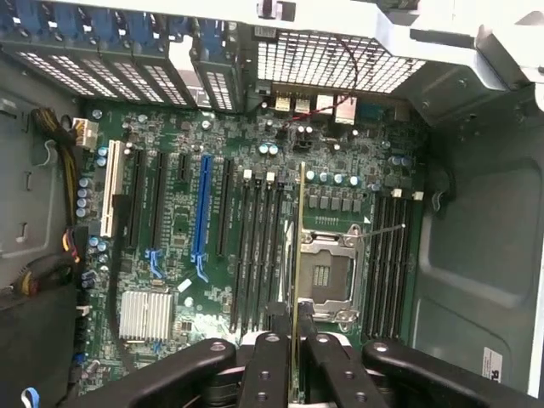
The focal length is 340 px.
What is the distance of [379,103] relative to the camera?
0.30 m

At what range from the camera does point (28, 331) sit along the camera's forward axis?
0.23 meters

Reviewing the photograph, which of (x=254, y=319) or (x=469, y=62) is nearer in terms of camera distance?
(x=469, y=62)

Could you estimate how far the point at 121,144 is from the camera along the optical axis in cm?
29.7

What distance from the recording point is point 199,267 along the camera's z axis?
0.30 metres

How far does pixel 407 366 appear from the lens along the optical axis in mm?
92

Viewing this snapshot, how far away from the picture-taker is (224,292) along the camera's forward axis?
31.4 centimetres

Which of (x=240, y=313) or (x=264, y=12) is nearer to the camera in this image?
(x=264, y=12)

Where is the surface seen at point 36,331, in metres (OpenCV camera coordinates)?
(-0.168, 0.089, 0.237)

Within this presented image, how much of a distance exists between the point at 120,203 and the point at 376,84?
9.28 inches

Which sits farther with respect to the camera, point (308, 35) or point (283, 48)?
point (283, 48)

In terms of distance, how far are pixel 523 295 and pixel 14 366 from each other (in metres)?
0.32

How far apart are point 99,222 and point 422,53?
28.9cm

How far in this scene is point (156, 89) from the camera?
0.26 metres

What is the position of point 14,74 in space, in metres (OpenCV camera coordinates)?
(-0.175, -0.091, 0.225)

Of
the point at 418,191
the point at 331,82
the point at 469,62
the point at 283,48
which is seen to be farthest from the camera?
the point at 418,191

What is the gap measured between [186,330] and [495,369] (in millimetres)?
245

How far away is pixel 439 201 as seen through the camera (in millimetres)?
298

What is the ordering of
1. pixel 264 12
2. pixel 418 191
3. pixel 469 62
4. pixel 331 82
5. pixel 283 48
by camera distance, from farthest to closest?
pixel 418 191, pixel 331 82, pixel 283 48, pixel 469 62, pixel 264 12

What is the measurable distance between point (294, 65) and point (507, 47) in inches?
5.14

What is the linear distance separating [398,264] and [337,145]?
0.418 feet

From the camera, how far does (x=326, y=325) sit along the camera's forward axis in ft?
1.04

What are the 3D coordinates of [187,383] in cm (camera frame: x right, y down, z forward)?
(-2.2, 4.6, 8.7)
